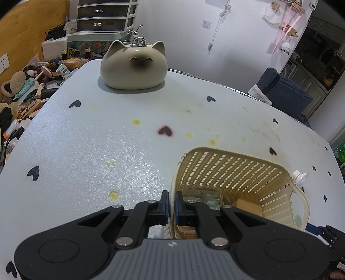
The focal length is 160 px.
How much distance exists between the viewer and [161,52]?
0.34m

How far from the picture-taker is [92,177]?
0.23 m

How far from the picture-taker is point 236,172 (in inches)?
8.46

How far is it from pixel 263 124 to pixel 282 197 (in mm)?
307

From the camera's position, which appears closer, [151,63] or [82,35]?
[151,63]

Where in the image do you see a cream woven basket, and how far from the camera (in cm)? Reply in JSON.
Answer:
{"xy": [235, 170], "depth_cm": 21.1}

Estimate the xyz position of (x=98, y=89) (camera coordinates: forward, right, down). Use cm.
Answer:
(35.2, -18.5, -17.1)

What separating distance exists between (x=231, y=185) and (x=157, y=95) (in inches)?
10.99

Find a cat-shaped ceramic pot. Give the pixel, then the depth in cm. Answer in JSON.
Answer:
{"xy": [133, 66], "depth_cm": 31.8}

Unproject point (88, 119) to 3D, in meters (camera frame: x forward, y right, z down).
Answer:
(0.294, -0.170, -0.078)

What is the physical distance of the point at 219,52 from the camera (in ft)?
3.03

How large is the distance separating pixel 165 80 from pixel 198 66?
781mm

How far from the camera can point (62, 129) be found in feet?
0.87

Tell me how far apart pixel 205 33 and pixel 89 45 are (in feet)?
2.41

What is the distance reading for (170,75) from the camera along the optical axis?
18.10 inches

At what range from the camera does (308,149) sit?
1.483 feet

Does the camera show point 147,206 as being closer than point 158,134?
Yes

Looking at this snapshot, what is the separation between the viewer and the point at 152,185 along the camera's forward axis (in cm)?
25.1

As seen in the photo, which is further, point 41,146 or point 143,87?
point 143,87
